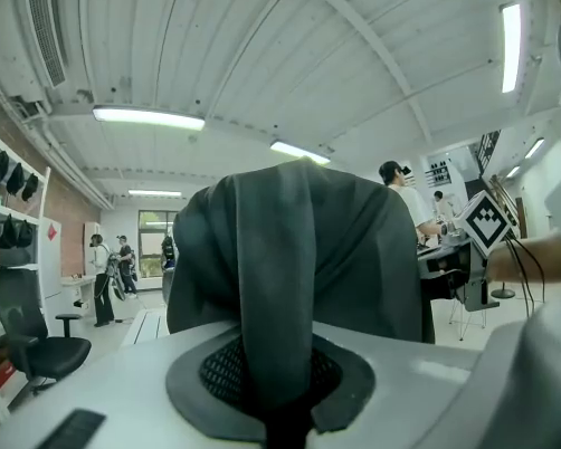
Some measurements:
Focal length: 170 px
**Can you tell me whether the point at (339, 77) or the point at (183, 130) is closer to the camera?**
The point at (339, 77)

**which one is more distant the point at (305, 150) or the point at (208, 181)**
The point at (208, 181)

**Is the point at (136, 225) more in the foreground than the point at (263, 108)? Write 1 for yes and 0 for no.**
0

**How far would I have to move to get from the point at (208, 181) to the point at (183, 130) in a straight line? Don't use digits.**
One hundred eighty-six centimetres

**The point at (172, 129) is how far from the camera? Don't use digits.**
Two hundred seven centimetres

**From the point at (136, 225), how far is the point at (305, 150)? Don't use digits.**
Four hundred eighty-three centimetres

